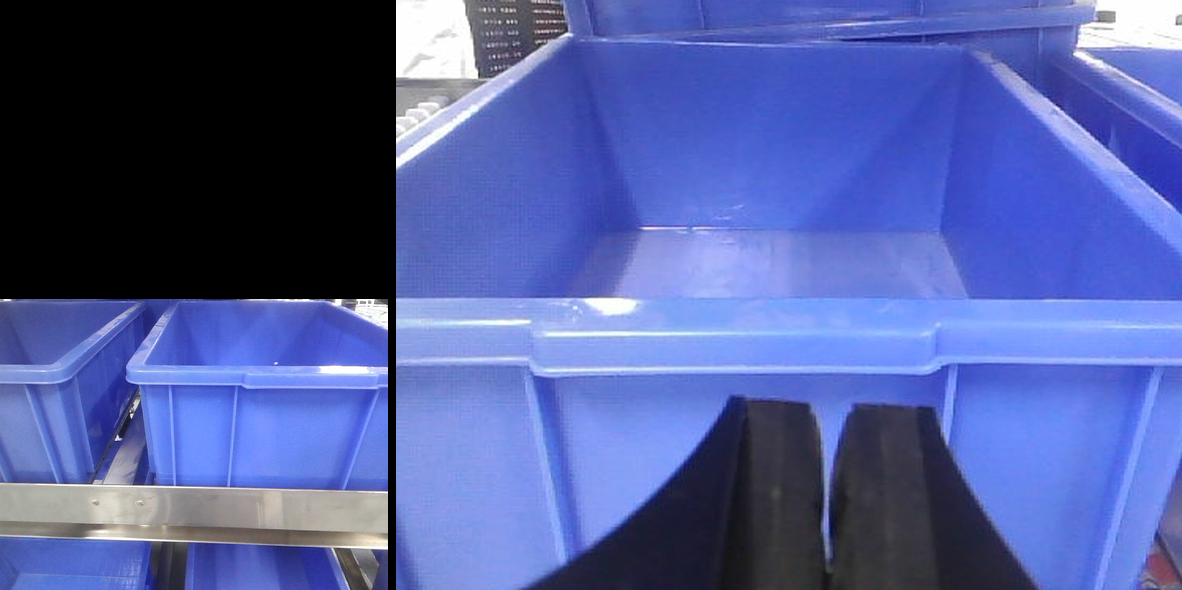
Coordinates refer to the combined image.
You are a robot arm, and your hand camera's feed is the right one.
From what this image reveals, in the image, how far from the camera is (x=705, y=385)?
0.26 meters

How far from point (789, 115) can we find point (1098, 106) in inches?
9.92

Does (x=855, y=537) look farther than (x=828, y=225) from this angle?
No

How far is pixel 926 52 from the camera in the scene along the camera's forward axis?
0.66 meters

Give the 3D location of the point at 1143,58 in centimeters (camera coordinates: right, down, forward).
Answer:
(29.5, -19.8, 64.8)

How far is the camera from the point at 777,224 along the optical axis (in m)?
0.72

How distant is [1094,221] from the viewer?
1.211 ft

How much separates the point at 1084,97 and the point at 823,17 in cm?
23.5

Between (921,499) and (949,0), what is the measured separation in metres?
0.66

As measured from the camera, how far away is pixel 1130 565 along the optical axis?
307 mm

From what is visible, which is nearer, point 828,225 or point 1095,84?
point 1095,84

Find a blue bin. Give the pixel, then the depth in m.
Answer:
[793, 334], 0.237 m

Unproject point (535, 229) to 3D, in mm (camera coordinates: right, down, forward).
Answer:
(-171, -44, 534)

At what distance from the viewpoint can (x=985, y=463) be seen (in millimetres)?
284

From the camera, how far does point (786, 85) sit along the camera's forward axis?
2.187 ft

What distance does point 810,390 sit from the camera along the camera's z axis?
258 millimetres

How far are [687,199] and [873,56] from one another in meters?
0.21

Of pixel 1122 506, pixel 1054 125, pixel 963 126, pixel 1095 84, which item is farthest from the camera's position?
pixel 963 126
